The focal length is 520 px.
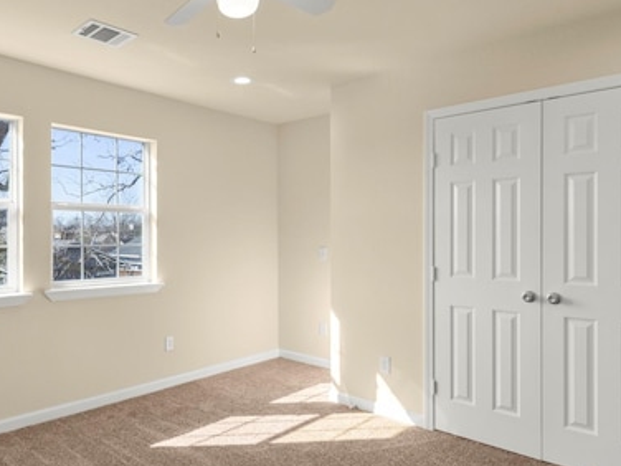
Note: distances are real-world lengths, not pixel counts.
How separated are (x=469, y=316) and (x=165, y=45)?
8.46 feet

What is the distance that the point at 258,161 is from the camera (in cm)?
533

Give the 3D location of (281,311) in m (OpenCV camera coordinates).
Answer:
(-0.33, 0.84, 5.57)

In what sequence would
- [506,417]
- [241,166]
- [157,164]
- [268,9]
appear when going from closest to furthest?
[268,9] → [506,417] → [157,164] → [241,166]

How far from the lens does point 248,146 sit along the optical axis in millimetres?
5203

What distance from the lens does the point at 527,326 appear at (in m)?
3.28

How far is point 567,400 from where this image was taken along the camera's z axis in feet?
10.4

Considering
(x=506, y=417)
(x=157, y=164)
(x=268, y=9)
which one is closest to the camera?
(x=268, y=9)

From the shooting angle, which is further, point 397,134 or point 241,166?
point 241,166

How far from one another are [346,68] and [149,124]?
5.47ft

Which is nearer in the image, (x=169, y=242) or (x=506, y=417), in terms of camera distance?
(x=506, y=417)

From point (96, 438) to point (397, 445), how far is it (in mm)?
1913

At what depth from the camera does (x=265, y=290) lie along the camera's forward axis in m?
5.41

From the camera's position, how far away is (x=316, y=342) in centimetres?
529

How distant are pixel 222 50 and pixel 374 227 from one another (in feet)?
5.40

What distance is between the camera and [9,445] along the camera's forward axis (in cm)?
299

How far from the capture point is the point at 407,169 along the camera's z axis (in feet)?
12.3

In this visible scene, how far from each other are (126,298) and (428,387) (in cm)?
234

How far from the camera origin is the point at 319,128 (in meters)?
5.29

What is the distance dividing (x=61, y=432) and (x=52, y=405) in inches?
12.0

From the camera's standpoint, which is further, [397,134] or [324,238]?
[324,238]

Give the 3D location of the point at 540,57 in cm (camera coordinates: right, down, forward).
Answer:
(130, -102, 324)

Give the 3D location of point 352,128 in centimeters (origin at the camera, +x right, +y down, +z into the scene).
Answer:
(29, -79, 401)
